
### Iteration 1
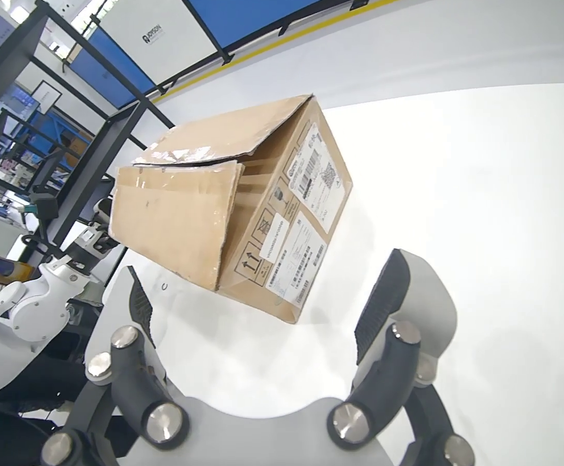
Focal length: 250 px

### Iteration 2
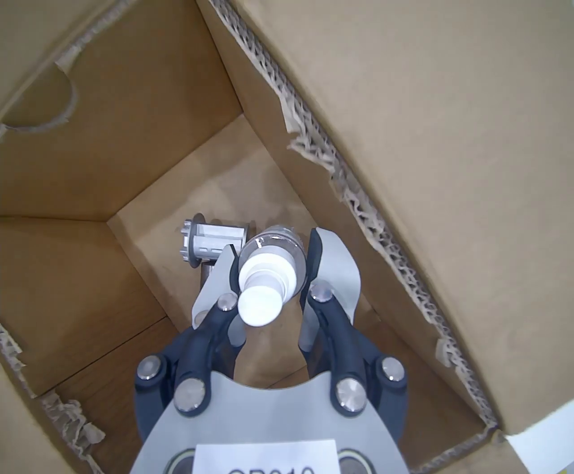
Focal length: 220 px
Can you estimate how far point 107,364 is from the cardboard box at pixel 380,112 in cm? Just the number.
26.1
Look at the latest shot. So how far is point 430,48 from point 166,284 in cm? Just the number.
30.2
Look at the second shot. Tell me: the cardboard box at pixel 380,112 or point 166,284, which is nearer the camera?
cardboard box at pixel 380,112
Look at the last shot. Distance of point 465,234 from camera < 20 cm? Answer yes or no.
Yes
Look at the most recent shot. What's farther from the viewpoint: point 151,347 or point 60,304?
point 151,347
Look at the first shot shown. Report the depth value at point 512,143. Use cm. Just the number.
30.6
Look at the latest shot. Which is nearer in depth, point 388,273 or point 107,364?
point 388,273
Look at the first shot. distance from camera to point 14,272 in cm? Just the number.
64.9
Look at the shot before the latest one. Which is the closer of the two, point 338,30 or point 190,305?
point 190,305
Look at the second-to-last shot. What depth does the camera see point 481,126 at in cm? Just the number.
33.6
